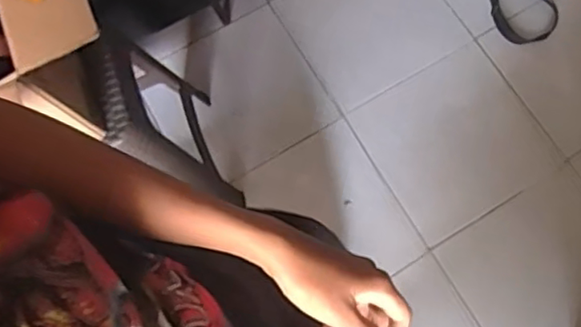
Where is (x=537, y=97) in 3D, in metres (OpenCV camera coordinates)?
(0.647, -0.174, 1.453)

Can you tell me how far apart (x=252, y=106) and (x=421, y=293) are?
65.5 centimetres

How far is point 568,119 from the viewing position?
4.666ft

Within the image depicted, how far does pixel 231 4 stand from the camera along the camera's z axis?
1602mm

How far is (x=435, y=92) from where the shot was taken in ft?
4.913

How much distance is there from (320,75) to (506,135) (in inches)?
20.22

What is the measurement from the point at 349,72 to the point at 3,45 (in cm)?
86.0

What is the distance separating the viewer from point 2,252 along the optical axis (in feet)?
1.215

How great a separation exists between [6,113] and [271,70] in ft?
3.929

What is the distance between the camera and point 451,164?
140.6cm

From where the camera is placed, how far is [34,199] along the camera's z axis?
40.4cm

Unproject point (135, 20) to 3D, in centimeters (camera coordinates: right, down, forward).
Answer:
(-35.2, -34.6, 152.6)

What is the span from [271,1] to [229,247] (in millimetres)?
1247

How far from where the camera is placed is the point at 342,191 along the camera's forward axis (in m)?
1.456

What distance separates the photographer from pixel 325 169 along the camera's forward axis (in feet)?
4.891

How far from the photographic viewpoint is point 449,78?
1.495 metres

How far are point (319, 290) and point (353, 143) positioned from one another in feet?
3.474

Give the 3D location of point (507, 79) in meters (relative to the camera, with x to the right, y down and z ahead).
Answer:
(0.571, -0.222, 1.471)
